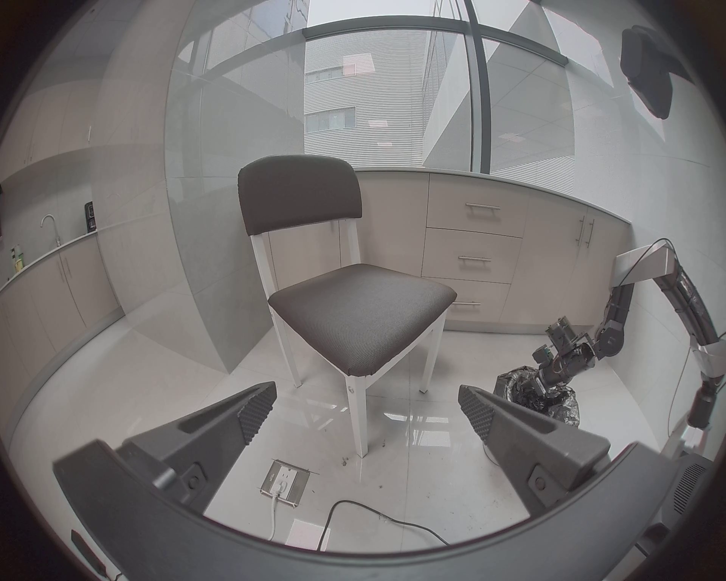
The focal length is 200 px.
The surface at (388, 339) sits 327 millimeters from the camera.
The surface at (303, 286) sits 526 millimeters from the camera.
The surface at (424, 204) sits 740 millimeters from the camera.
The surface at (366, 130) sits 1088 millimeters from the camera.
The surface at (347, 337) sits 331 millimeters from the camera.
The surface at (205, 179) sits 530 millimeters from the camera.
